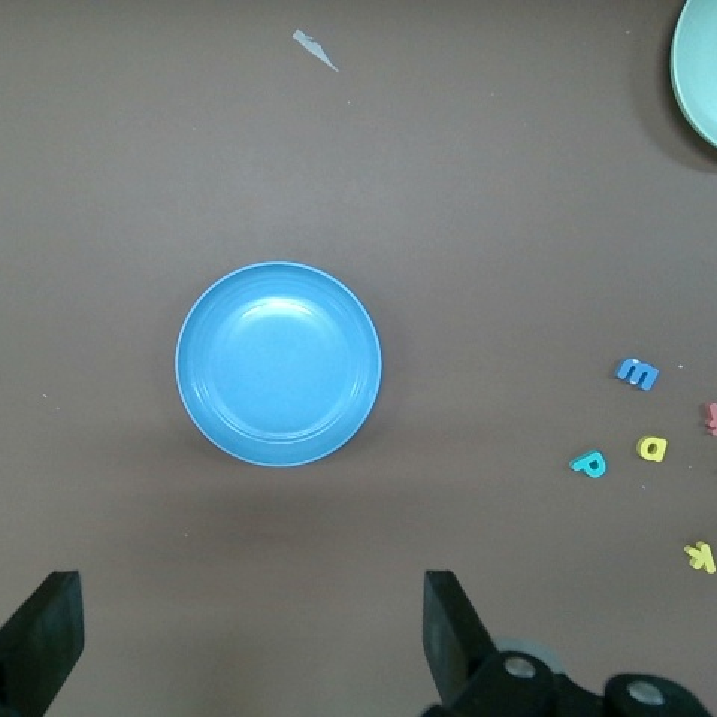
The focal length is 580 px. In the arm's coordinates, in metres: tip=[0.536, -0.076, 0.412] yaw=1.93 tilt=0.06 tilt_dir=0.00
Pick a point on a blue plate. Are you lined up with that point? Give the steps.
Blue plate: pixel (278, 366)
Going straight down, the gripper lands at: (290, 367)
Offset right in the image ~ -0.011 m
Offset up in the image ~ 0.001 m
Image right, in the arm's axes = (cos(yaw), sin(yaw)) = (cos(1.93), sin(1.93)) = (-0.352, 0.936)
Image up, in the arm's axes = (-sin(yaw), cos(yaw)) = (-0.936, -0.352)
Move = offset right * image right + offset up * image up = -0.011 * (-0.352, 0.936) + 0.001 * (-0.936, -0.352) = (0.003, -0.011) m
Target = tip + move = (0.536, -0.076) + (0.003, -0.011) = (0.539, -0.087) m
Distance to move = sqrt(0.003**2 + (-0.011)**2) = 0.011 m
Lined up (within 0.02 m)? 0.011 < 0.02, so yes
